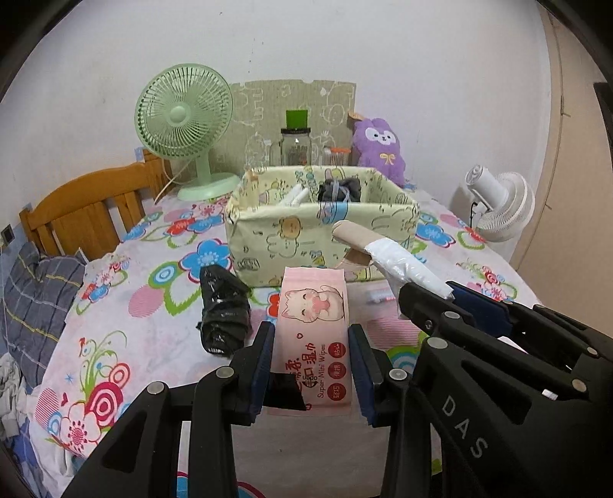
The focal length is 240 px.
How far is the purple plush located at [377, 148] beyond the yellow cartoon-print fabric box located at [322, 230] as seen from the camera?
Answer: 316 mm
Would you say the green fan located at [184, 126] sits under 800 mm away from the camera? Return a boolean.
Answer: true
Answer this for the image: the spot at [200, 210] closer to the camera than the spot at [461, 122]? Return a boolean.
Answer: true
Less than 700 mm between the lens and the spot at [485, 265]? Return a boolean.
Answer: true
Please report how much more distance separates the camera from the spot at [215, 257] than from the spot at [385, 348].
Answer: 111 mm
